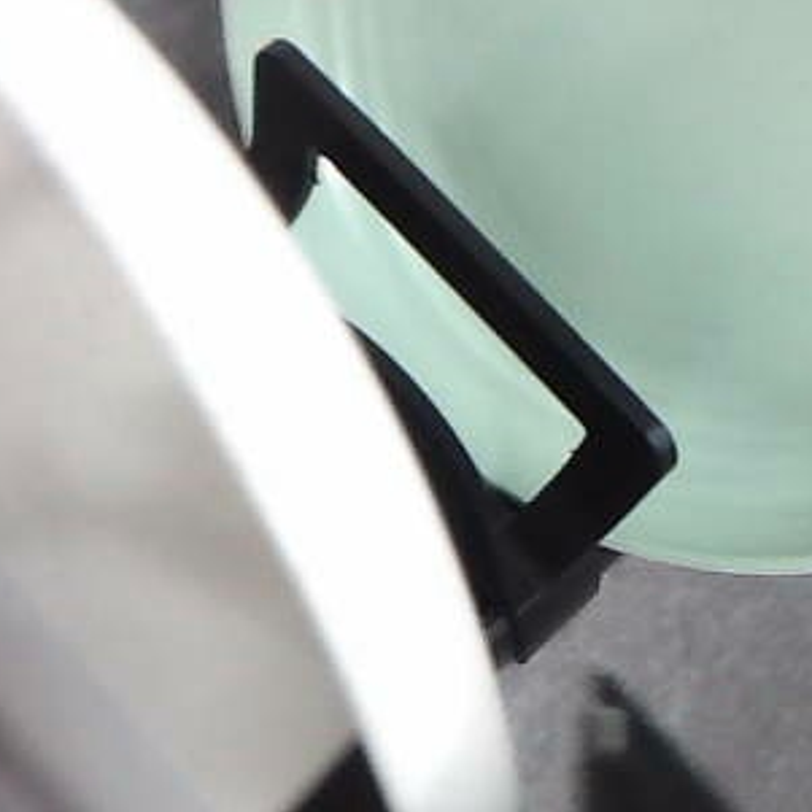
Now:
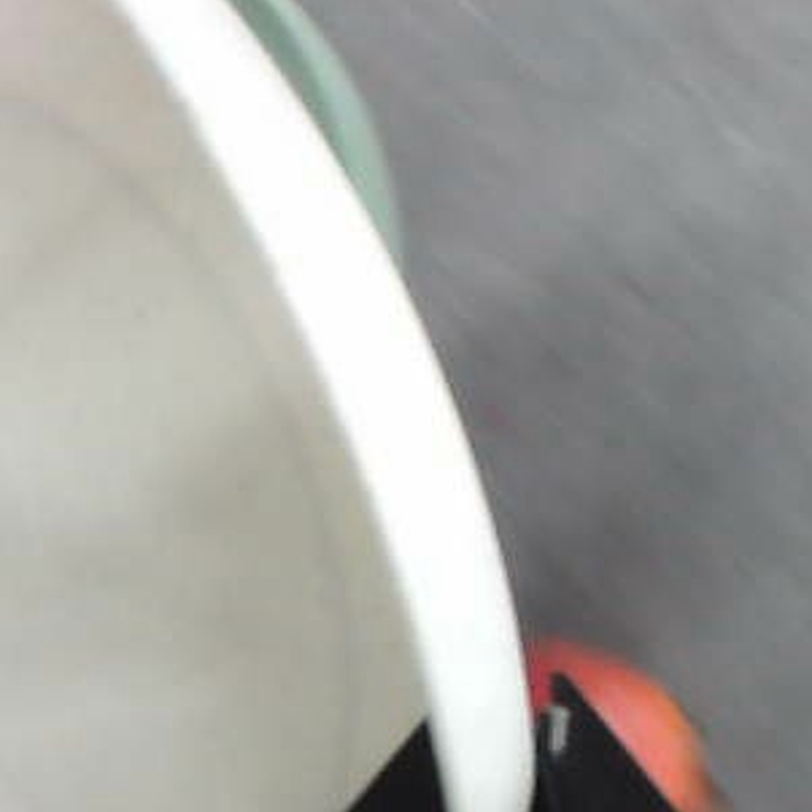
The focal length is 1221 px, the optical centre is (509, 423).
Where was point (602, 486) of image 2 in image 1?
out of view
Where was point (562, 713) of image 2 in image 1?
on the gripper
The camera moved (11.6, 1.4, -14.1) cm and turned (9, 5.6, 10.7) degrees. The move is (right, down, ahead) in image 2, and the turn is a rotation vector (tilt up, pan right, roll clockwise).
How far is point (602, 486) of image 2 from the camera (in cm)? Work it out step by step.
Same point in image 1: out of view, so can't triangulate
Depth by eye ≈ 46.5 cm
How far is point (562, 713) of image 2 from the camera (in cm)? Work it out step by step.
Same point in image 1: it moves with the camera, so can't triangulate
Depth by eye ≈ 12.2 cm
